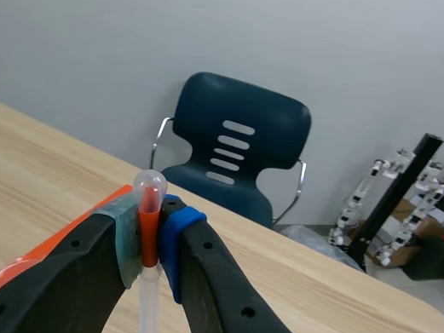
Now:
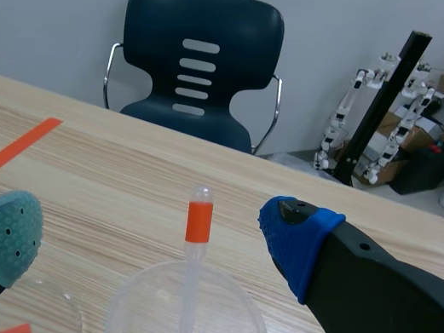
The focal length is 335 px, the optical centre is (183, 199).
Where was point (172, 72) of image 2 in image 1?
[210, 146]
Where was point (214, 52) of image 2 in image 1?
[249, 134]
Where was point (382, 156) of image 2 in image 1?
[394, 240]
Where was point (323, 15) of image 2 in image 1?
[346, 111]
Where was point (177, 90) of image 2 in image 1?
[212, 160]
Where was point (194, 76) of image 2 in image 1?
[229, 151]
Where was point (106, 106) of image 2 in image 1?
[151, 167]
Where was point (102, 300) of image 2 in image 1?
[169, 328]
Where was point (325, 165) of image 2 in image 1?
[340, 242]
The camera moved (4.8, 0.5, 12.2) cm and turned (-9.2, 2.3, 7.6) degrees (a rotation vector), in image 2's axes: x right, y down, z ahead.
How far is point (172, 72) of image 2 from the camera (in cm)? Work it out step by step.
Match in image 1: (210, 146)
Lens distortion: small
With the camera's turn undone = (210, 146) rotated by (9.2, -2.3, -7.6) degrees = (186, 87)
Disparity in y = 87 − 72 = 15 px
Pixels from centre = 87 − 199 = -112 px
Depth = (focal length × move down − pixels from centre × move ahead) / disparity = (335 × 0.5 − (-112) × 12.2) / 15 = (167.5 − (-1366.4)) / 15 = 1533.9 / 15 = 102.3 cm
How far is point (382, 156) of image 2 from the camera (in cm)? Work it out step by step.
Match in image 1: (394, 240)
Lens distortion: small
With the camera's turn undone = (394, 240) rotated by (9.2, -2.3, -7.6) degrees = (376, 159)
Disparity in x = 376 − 382 = -6 px, too small to triangulate
Depth by eye ≈ 159.7 cm
